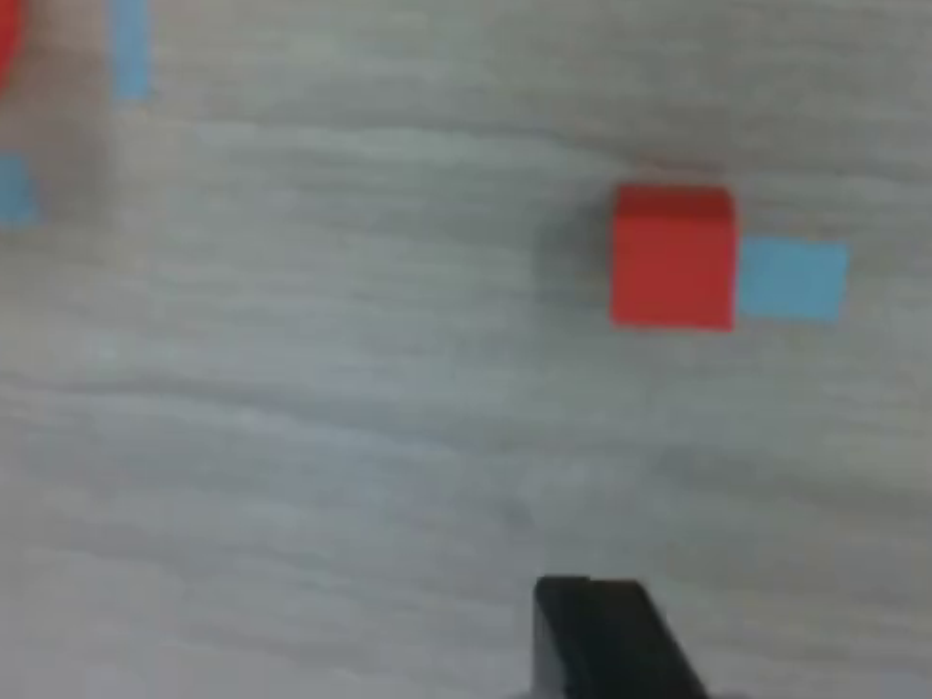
Question: Give me the range from the camera to the red cube @ (677, 232).
(A) 0.43 m
(B) 0.25 m
(C) 0.76 m
(D) 0.14 m
Answer: B

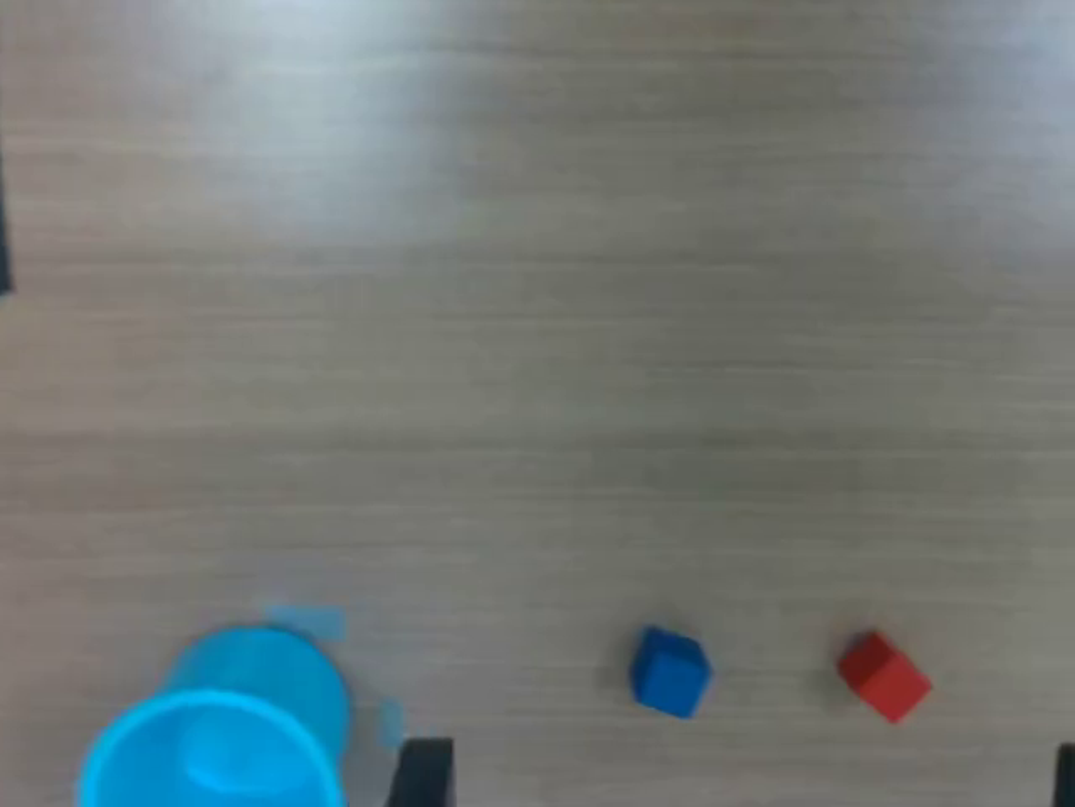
Question: Give me the range from the camera to the red cube @ (875, 668).
(A) 0.12 m
(B) 0.23 m
(C) 0.87 m
(D) 0.45 m
Answer: D

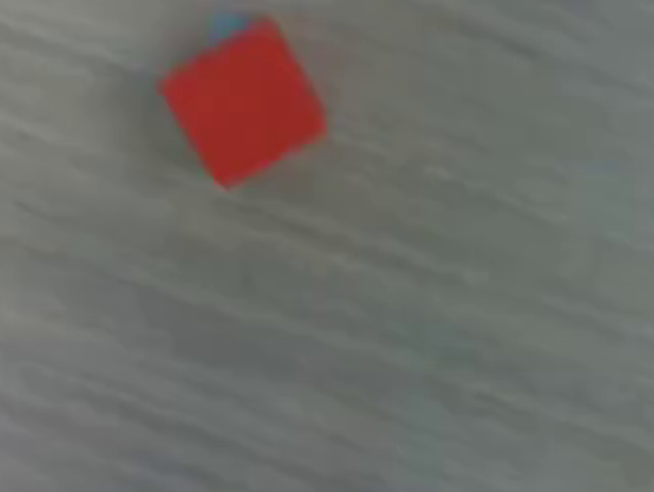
Question: Give me the range from the camera to the red cube @ (246, 104).
(A) 0.15 m
(B) 0.24 m
(C) 0.10 m
(D) 0.37 m
Answer: B

